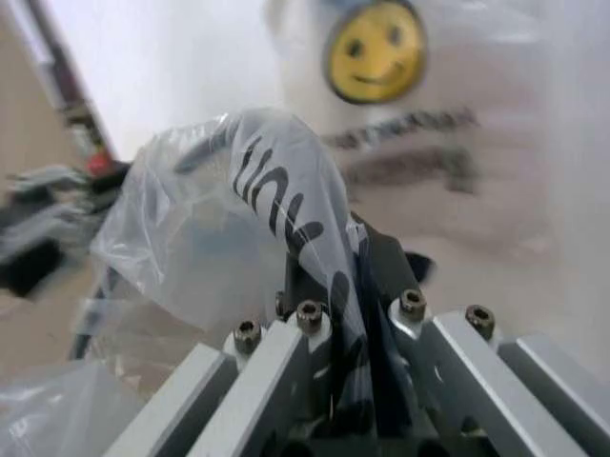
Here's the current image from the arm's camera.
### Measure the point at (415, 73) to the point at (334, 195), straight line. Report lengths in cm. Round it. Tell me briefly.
Around 26cm.

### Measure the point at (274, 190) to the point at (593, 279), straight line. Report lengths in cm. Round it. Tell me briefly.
Around 38cm.

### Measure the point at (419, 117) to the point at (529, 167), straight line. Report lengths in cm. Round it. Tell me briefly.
Around 11cm.

